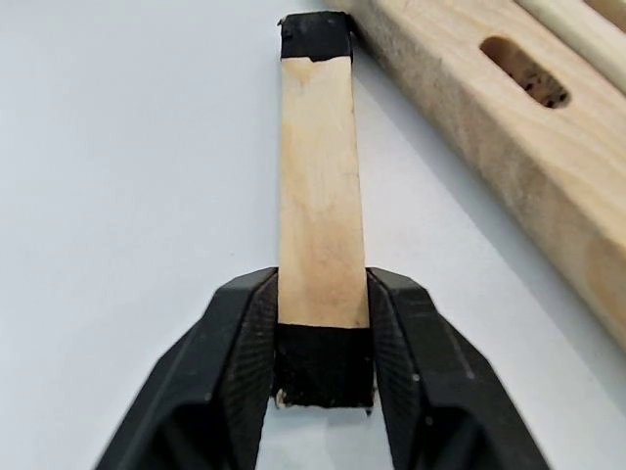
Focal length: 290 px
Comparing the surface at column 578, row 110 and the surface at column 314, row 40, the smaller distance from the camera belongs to the surface at column 578, row 110.
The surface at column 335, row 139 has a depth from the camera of 4.1 inches.
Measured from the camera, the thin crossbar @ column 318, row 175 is 3.9 inches away.
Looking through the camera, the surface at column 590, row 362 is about 3.5 inches away.
